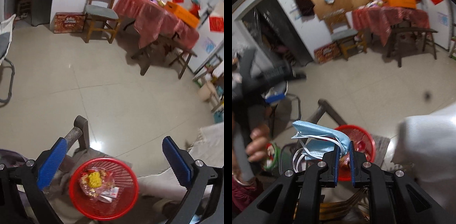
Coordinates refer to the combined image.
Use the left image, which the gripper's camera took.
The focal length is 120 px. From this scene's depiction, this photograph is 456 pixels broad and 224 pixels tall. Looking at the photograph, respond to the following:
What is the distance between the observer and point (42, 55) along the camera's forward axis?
1027mm

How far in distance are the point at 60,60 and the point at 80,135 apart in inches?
41.85

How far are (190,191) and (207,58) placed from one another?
2589 millimetres

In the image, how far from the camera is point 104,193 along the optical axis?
13.86 inches

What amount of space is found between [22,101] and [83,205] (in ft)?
2.850

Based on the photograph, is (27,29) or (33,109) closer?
(33,109)

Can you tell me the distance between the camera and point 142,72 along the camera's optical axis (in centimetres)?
131.8

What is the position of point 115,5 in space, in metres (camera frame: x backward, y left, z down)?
(-1.195, -0.038, -1.503)

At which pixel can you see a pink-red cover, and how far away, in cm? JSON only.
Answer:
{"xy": [155, 21], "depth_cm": 86.0}

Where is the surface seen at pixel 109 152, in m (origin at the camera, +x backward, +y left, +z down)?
(-0.813, 0.015, 0.287)

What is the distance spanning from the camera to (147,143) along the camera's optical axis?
3.061 ft

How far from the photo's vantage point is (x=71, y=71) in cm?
104.7

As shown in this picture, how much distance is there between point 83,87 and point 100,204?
88.8 centimetres

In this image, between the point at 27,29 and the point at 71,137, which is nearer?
the point at 71,137

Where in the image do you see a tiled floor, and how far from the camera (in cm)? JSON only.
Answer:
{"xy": [95, 81], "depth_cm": 107.2}

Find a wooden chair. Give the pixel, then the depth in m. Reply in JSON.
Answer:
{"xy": [102, 14], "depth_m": 1.037}

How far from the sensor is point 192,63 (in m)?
1.909

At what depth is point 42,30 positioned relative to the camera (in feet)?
4.002

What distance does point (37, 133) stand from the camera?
2.342ft

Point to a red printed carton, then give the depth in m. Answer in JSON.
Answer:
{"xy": [69, 22], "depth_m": 1.202}

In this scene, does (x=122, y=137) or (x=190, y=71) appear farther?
(x=190, y=71)

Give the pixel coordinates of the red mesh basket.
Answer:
(104, 188)
